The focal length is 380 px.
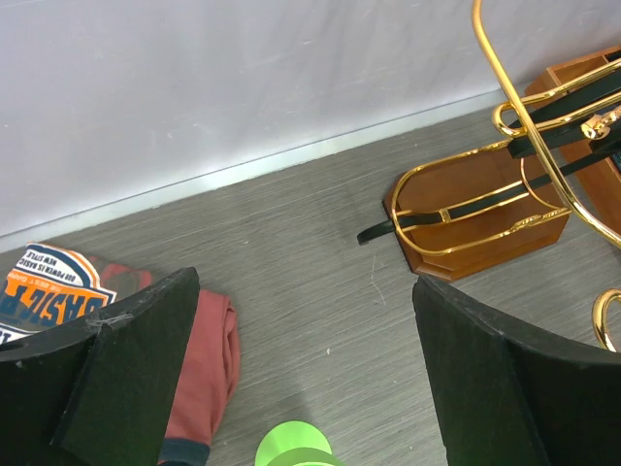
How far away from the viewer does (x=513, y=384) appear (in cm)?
7.7

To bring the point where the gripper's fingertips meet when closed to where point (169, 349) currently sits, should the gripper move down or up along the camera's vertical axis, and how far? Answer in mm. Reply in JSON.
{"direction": "down", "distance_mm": 19}

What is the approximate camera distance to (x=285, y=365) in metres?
0.387

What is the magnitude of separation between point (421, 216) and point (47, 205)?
386 mm

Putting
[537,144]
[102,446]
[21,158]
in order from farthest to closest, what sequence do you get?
[21,158], [537,144], [102,446]

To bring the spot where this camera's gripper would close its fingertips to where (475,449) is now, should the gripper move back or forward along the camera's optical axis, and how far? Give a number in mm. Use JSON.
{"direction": "back", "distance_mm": 55}

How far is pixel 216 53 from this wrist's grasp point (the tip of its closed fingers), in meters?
0.220

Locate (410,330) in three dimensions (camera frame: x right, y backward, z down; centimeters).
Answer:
(10.8, -41.0, 10.4)

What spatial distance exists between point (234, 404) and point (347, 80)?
1.124ft

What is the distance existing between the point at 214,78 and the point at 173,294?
24.4 cm

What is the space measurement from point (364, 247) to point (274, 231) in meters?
0.103

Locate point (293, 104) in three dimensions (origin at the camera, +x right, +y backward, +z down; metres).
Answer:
(-0.018, -0.388, -0.133)

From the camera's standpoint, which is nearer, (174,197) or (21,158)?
(21,158)

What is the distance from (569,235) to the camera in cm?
46.3

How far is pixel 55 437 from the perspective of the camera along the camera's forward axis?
0.224ft

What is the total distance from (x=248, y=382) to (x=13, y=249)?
286mm

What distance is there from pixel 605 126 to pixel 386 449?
0.334m

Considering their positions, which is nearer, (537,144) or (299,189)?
(537,144)

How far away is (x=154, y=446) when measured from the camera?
10.9 cm

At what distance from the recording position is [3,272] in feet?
1.257

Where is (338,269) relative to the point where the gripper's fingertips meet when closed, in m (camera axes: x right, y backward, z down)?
(0.032, -0.272, 0.022)

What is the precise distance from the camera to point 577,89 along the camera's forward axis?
19.3cm

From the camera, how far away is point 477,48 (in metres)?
0.417

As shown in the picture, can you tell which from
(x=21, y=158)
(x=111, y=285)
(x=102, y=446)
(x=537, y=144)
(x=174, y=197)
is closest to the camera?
(x=102, y=446)

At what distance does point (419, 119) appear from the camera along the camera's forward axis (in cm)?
49.1

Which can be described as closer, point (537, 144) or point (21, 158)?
point (537, 144)

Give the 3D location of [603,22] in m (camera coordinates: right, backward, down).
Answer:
(0.359, -0.462, -0.260)
